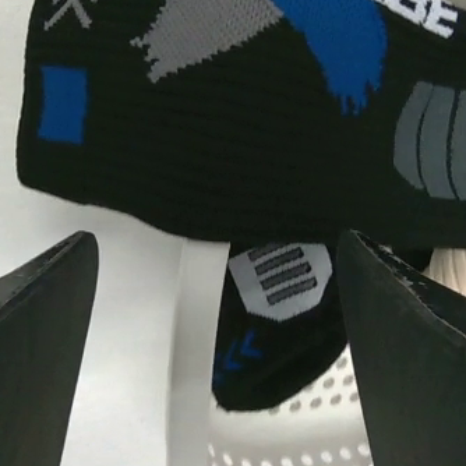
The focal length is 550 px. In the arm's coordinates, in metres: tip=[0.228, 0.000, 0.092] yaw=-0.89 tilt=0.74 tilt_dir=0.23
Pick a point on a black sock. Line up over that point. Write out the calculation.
Black sock: pixel (243, 140)
Going straight down, the gripper lands at: (210, 249)
Error right in the image ≈ 0.008 m
Error up in the image ≈ 0.030 m
Image right, in the arm's axes = (cos(yaw), sin(yaw)) = (cos(-0.89), sin(-0.89)) = (0.629, -0.777)
Image up, in the arm's axes = (-sin(yaw), cos(yaw)) = (0.777, 0.629)
Move = error right × image right + error up × image up = 0.008 × (0.629, -0.777) + 0.030 × (0.777, 0.629) = (0.028, 0.013) m
Target = tip + move = (0.228, 0.000) + (0.028, 0.013) = (0.256, 0.013) m
Distance to move = √(0.028² + 0.013²) = 0.031 m
Lined up before the move (within 0.02 m)? 0.031 ≥ 0.02, so no
